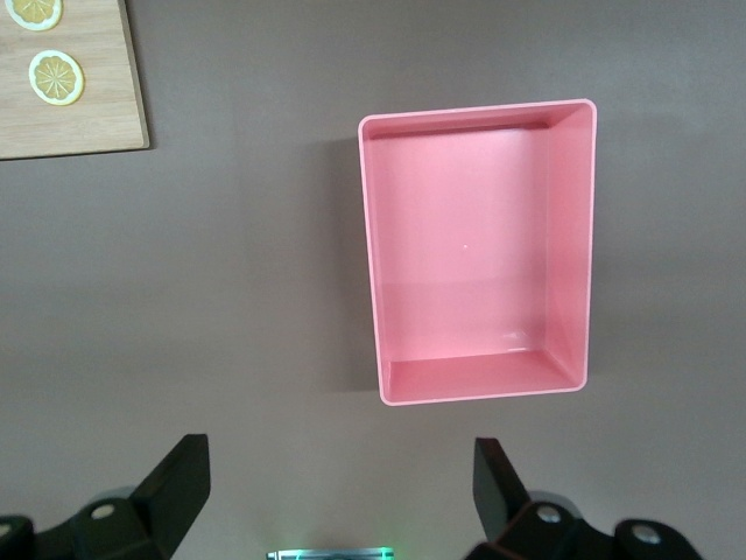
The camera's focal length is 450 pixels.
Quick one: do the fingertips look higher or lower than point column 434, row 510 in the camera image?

Higher.

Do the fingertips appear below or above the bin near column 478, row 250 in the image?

Below.

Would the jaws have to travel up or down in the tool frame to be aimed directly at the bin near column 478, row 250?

Up.

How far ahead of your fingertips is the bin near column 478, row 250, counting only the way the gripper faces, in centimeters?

42.2 cm.

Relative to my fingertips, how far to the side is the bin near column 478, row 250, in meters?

0.146 m to the right.

